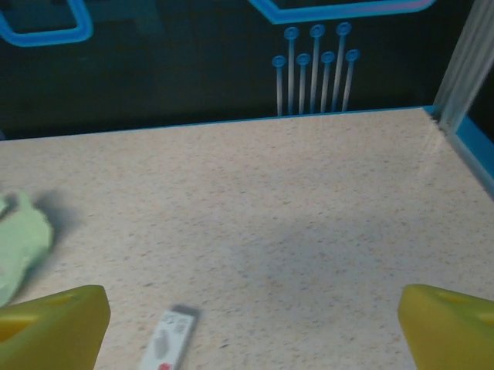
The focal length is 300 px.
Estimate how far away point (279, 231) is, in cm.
34.7
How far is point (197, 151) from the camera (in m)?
0.459
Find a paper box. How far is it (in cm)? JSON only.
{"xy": [19, 239], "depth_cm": 37.0}
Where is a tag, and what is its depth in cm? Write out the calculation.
Location: (170, 341)
Endpoints: (152, 337), (184, 349)
Span in the image = √((184 - 152)² + (349 - 337)²) = 34 px
Physical span ≈ 3.0 cm
Distance = focal length · physical span / span in the image = 300 · 3.0 / 34 = 26.5 cm
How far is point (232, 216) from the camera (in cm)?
36.8
